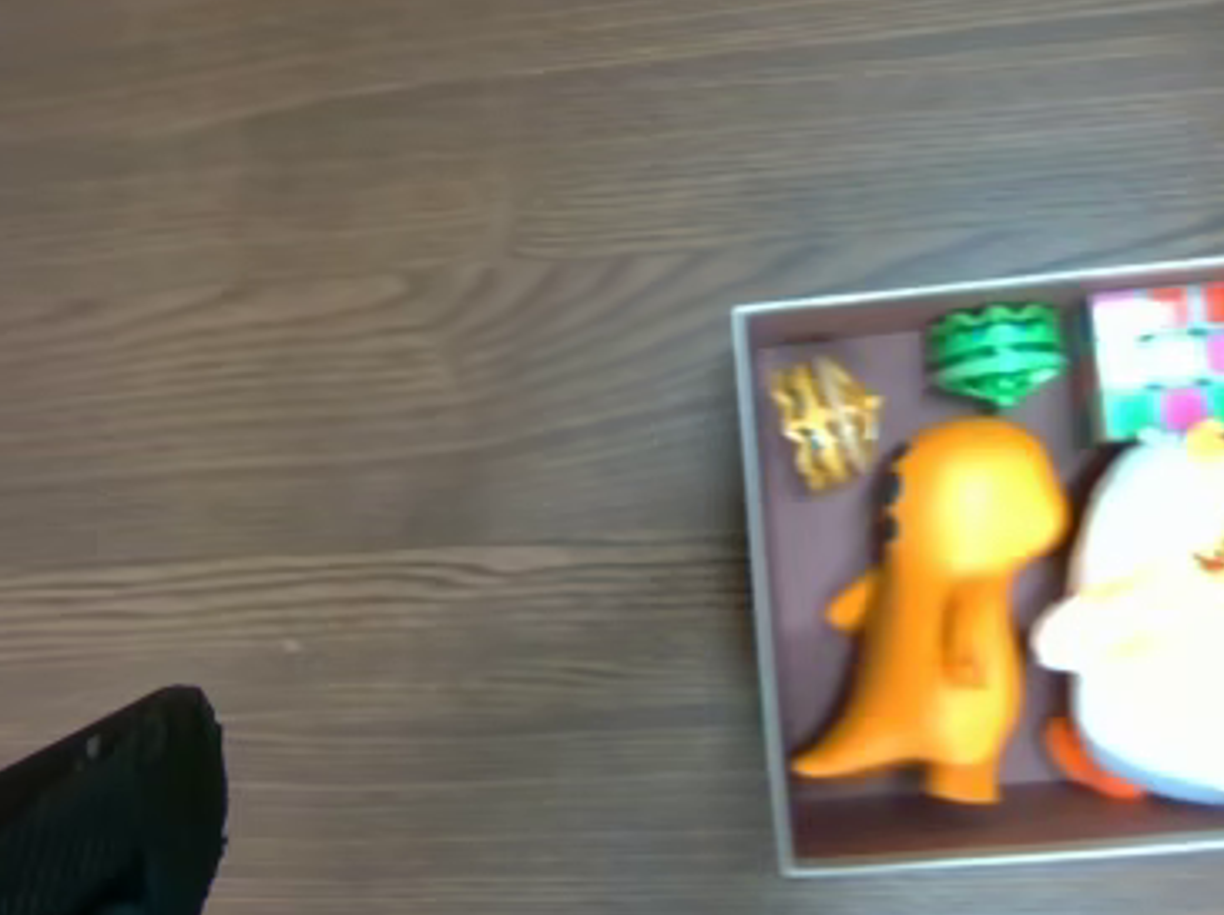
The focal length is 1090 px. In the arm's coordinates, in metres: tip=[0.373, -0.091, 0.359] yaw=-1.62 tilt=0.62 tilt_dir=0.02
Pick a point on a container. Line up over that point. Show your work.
Container: at (813, 547)
Going straight down, the gripper lands at: (798, 580)
Offset right in the image: about 0.006 m
Offset up in the image: about 0.013 m
Image right, in the arm's axes = (cos(yaw), sin(yaw)) = (cos(-1.62), sin(-1.62)) = (-0.049, -0.999)
Image up, in the arm's axes = (-sin(yaw), cos(yaw)) = (0.999, -0.049)
Move = offset right * image right + offset up * image up = 0.006 * (-0.049, -0.999) + 0.013 * (0.999, -0.049) = (0.013, -0.007) m
Target = tip + move = (0.373, -0.091) + (0.013, -0.007) = (0.386, -0.098) m
Length of the move = sqrt(0.013^2 + (-0.007)^2) = 0.015 m
Lined up before moving (within 0.02 m)? 0.015 < 0.02, so yes
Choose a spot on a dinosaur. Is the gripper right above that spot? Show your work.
Dinosaur: at (930, 608)
Going straight down, the gripper lands at: (798, 580)
Offset right in the image: about 0.048 m
Offset up in the image: about -0.007 m
Image right, in the arm's axes = (cos(yaw), sin(yaw)) = (cos(-1.62), sin(-1.62)) = (-0.049, -0.999)
Image up, in the arm's axes = (-sin(yaw), cos(yaw)) = (0.999, -0.049)
Move = offset right * image right + offset up * image up = 0.048 * (-0.049, -0.999) + (-0.007) * (0.999, -0.049) = (-0.009, -0.048) m
Target = tip + move = (0.373, -0.091) + (-0.009, -0.048) = (0.364, -0.139) m
Length of the move = sqrt((-0.009)^2 + (-0.048)^2) = 0.049 m
Lined up (within 0.02 m)? 0.049 >= 0.02, so no
